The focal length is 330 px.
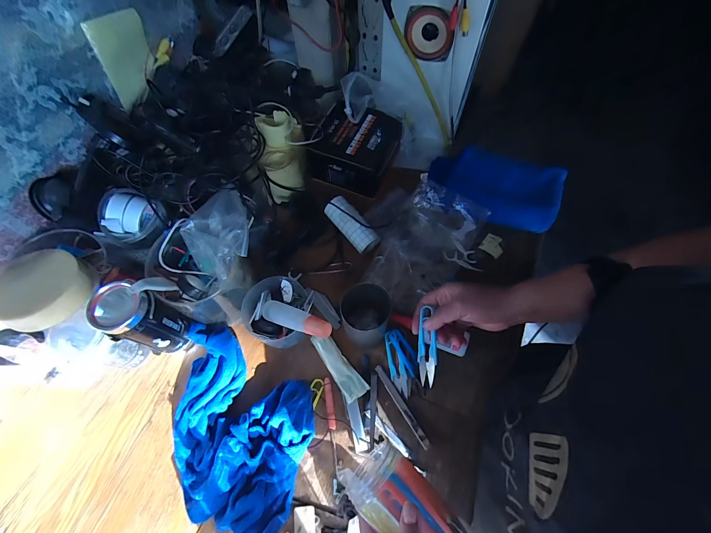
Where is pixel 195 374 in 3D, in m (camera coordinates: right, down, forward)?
(-0.227, 0.154, 0.466)

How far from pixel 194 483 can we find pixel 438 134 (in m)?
0.69

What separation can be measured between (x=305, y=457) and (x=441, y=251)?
14.73 inches

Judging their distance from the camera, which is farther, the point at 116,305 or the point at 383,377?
the point at 383,377

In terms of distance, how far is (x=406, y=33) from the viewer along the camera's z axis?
51.3cm

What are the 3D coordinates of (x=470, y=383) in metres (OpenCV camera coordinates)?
(0.162, 0.166, 0.463)

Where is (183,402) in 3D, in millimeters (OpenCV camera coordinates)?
(-237, 186, 451)

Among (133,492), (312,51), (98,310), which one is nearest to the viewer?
(98,310)

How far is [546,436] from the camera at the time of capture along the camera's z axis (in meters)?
0.23

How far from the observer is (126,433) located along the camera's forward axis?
0.46m

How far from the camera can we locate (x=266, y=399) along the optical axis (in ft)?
1.50

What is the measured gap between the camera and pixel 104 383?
0.49 m

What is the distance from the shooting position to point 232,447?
1.351 ft

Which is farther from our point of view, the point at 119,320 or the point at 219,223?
the point at 219,223

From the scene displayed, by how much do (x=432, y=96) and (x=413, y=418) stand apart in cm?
52.7

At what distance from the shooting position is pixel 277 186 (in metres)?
0.57

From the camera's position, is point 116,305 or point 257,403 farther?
point 257,403

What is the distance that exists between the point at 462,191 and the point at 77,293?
0.55 meters

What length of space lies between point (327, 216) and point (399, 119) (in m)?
0.22

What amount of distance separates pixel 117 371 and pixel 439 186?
57.3 cm

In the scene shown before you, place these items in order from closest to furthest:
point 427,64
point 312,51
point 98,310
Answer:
point 98,310 → point 427,64 → point 312,51

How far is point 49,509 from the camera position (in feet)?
1.39

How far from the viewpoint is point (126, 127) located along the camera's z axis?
18.51 inches
